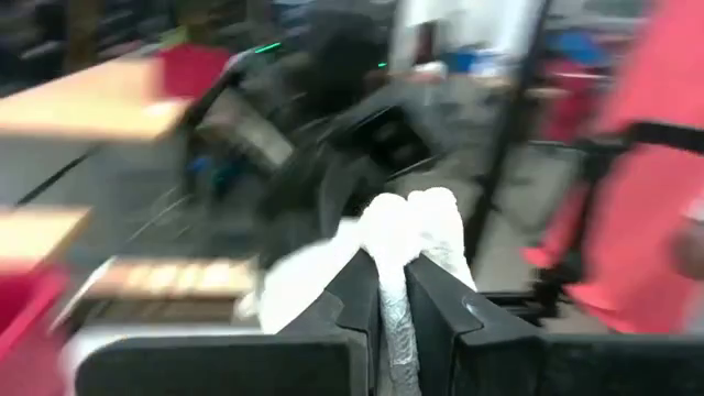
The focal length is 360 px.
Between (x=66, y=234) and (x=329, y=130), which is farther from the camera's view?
(x=66, y=234)

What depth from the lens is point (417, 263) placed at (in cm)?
9.0

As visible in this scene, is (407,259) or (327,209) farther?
(327,209)

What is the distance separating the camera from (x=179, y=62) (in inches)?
66.42

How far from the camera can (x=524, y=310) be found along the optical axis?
0.842 m

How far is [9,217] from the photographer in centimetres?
77.5

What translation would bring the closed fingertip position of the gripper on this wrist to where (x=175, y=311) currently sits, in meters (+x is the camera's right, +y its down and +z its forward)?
(-0.348, 0.188, 0.555)

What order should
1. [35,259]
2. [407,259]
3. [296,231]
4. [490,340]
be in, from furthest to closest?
[35,259] > [296,231] > [407,259] > [490,340]

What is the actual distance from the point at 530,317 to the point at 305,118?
836 millimetres

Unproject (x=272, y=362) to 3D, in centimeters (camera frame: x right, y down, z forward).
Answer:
(-0.8, 1.6, 3.5)

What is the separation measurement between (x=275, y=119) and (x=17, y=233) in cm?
85.2

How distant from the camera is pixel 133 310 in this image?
25.68 inches

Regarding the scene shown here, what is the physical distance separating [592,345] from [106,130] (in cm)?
159.5

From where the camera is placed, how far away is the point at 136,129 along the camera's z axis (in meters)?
1.345

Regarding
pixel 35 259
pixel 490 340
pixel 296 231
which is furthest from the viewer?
pixel 35 259

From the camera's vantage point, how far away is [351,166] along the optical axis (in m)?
0.204

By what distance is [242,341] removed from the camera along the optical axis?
3.5 cm

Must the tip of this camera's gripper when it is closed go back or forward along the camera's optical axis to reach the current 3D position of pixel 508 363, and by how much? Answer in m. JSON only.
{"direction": "back", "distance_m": 0.068}

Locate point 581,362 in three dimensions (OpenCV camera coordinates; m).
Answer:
(0.023, 0.016, 0.035)

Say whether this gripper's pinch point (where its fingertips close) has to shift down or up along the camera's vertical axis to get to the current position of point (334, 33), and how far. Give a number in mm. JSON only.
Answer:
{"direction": "up", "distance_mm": 127}

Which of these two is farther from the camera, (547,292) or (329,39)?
(547,292)

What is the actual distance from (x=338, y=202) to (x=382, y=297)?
11.5 cm

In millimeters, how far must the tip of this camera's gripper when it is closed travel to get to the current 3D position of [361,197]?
99

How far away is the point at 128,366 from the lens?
0.036 m

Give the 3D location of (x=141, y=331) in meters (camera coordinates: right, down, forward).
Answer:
(-0.377, 0.229, 0.622)

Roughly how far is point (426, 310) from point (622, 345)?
0.133 ft

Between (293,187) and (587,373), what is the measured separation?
0.580 ft
